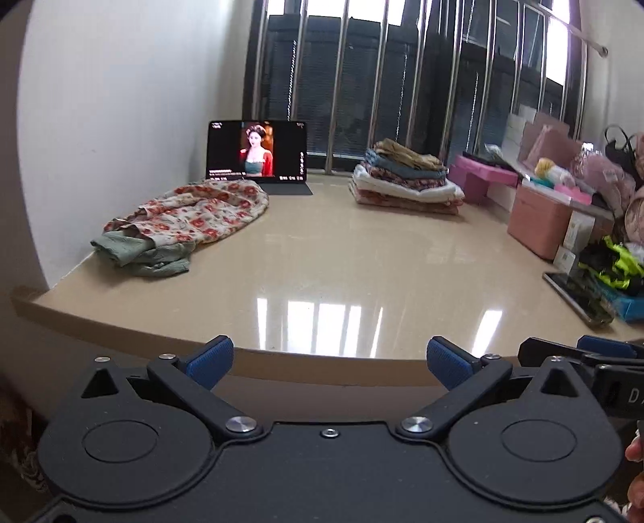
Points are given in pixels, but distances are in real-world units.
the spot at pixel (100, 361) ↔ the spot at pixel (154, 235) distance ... 34.8 centimetres
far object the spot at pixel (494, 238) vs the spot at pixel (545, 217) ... the spot at pixel (494, 238)
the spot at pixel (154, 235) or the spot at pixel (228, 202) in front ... the spot at pixel (154, 235)
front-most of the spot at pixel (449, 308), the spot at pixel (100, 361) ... the spot at pixel (100, 361)
